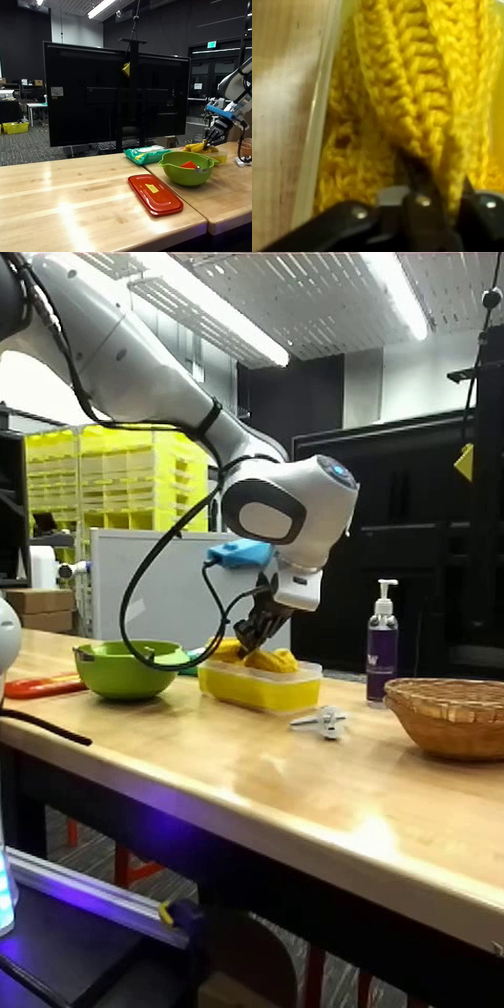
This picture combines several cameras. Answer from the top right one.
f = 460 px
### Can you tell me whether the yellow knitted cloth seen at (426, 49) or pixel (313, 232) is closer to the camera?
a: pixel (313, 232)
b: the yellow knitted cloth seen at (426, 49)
a

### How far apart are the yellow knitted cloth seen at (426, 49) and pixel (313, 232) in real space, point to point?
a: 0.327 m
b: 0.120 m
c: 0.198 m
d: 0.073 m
d

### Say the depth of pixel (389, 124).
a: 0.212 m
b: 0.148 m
b

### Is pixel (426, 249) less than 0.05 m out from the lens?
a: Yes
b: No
b

